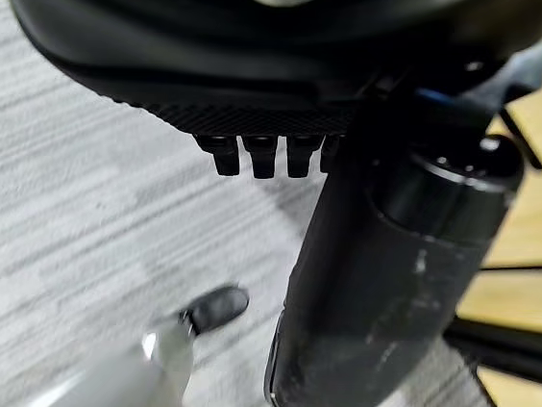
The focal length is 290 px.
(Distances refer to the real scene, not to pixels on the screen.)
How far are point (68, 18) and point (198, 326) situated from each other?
1.827 feet

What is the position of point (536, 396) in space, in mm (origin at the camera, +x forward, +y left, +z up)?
(467, -462, -335)

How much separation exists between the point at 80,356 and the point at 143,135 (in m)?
0.442

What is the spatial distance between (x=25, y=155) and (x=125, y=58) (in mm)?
740

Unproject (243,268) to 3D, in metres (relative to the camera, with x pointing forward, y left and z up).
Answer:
(0.601, 0.054, -0.137)

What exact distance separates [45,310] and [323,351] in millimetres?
657

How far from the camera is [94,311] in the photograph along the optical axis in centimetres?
55.2

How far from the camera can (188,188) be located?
2.073 feet

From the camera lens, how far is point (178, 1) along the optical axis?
0.041 metres

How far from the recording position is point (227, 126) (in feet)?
0.267

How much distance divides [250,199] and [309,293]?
1.899ft

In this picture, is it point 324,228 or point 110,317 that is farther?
point 110,317

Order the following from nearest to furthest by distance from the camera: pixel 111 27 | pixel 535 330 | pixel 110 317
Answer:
pixel 111 27 < pixel 535 330 < pixel 110 317

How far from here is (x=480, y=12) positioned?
0.039 meters

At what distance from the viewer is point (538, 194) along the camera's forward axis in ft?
1.069

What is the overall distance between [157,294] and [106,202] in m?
0.213

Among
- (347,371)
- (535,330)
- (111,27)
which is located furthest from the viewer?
(535,330)

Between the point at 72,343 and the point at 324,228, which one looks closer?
the point at 324,228

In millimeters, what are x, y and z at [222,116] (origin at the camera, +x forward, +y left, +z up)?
(74, 12, 21)

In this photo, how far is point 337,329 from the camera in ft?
0.204

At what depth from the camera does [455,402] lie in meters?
0.585

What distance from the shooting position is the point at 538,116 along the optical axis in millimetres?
290

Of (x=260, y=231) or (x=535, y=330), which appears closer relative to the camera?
(x=535, y=330)
